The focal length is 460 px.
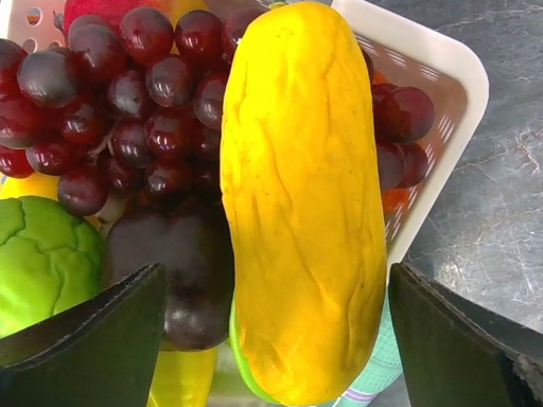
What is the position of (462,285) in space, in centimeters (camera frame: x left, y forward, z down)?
(-10.9, 25.6, 4.7)

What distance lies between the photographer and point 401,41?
0.522 ft

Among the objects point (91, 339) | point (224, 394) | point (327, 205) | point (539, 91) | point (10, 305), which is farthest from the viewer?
point (224, 394)

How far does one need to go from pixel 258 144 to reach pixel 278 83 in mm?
18

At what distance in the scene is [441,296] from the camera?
0.11 m

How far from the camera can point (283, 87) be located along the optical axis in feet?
0.41

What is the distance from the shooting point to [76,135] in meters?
0.18

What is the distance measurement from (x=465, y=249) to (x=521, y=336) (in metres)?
0.18

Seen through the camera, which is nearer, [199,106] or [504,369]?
[504,369]

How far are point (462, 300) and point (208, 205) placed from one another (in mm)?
103

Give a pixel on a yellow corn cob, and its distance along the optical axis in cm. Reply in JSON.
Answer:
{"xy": [307, 154], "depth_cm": 12.4}

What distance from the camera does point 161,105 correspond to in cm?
18.2

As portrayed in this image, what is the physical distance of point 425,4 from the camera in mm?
228

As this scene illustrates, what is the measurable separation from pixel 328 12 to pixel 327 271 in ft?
0.25

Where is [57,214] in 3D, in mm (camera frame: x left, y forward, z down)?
(87, 188, 5)

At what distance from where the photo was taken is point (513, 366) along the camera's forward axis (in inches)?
2.71

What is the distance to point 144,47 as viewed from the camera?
17.5 cm

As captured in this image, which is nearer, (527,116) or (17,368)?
(17,368)
